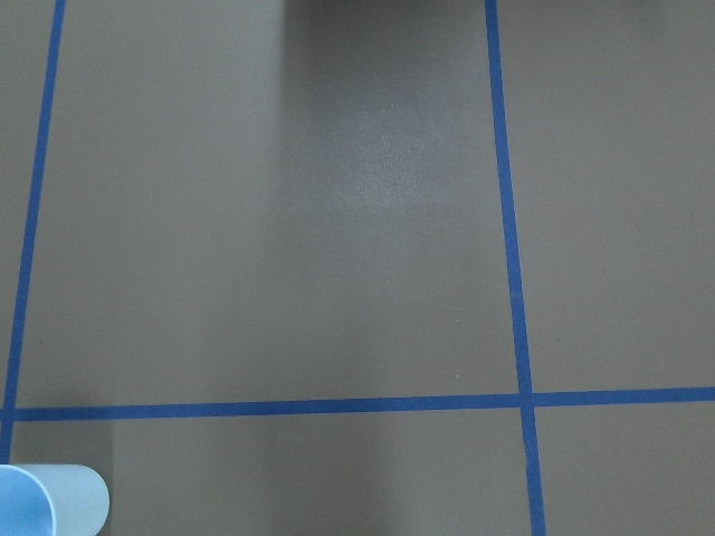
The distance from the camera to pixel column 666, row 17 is 44.4 centimetres.
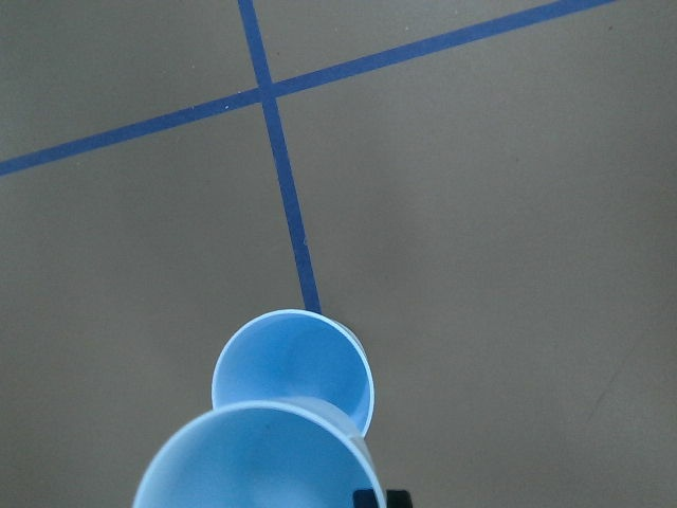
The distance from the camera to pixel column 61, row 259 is 33.7 centimetres.
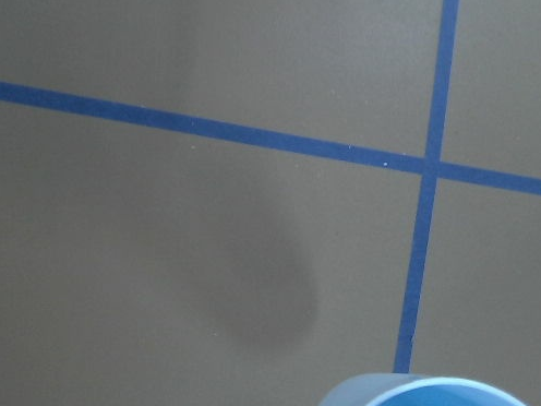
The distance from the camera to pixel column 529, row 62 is 31.5 centimetres.
